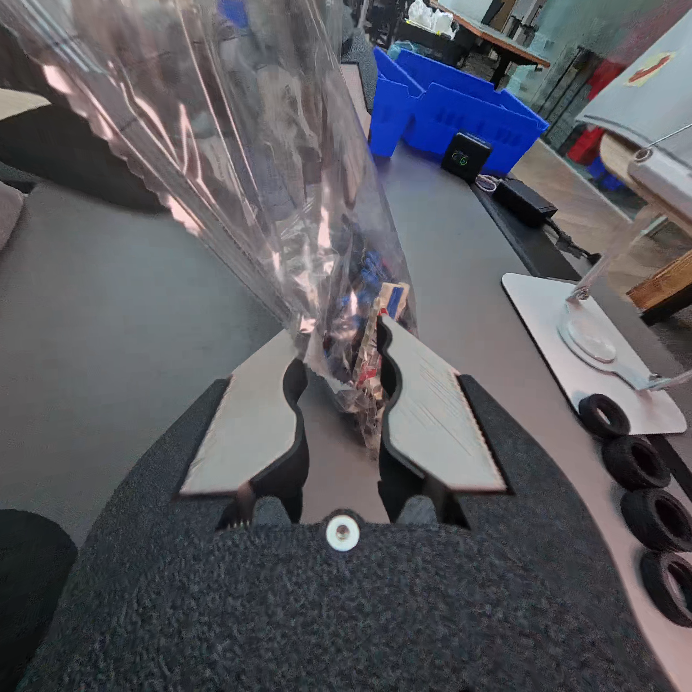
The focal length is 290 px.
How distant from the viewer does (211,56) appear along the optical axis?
75 mm

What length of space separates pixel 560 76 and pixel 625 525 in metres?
6.24

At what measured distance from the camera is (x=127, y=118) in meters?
0.06

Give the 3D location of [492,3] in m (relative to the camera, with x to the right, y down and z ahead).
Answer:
(1.627, -3.800, 3.217)

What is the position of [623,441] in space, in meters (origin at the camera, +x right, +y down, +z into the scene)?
(0.246, 0.085, 0.258)

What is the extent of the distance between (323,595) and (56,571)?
15.4 centimetres

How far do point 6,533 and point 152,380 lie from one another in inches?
3.61

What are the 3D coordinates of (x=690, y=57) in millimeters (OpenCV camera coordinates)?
(313, -262, 264)

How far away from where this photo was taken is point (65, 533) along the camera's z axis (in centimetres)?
14.0

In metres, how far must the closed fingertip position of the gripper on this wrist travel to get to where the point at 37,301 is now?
0.22

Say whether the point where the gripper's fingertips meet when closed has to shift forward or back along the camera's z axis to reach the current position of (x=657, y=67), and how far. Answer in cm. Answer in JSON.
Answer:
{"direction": "forward", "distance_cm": 13.0}

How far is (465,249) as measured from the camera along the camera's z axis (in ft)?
1.36

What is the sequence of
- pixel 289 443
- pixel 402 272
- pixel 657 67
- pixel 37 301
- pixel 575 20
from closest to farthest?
pixel 289 443, pixel 402 272, pixel 37 301, pixel 657 67, pixel 575 20

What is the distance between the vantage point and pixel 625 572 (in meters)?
0.21

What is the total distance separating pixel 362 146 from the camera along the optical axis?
0.16 m

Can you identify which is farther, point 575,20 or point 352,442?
point 575,20

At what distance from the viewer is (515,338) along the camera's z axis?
0.33 metres

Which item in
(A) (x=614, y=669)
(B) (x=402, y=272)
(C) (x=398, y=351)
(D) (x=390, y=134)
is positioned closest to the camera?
(A) (x=614, y=669)

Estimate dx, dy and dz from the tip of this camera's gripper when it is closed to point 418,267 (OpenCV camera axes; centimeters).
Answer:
(8.9, -8.2, 20.5)

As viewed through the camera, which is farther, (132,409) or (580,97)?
(580,97)

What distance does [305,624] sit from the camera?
4.2 centimetres

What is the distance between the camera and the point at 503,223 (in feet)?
1.65

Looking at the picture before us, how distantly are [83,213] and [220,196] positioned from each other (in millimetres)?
281

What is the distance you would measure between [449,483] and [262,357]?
0.07 meters

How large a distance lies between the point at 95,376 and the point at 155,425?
0.05 meters

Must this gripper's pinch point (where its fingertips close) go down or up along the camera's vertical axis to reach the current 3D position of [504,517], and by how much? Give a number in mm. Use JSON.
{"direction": "down", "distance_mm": 49}

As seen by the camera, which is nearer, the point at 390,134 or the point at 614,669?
the point at 614,669
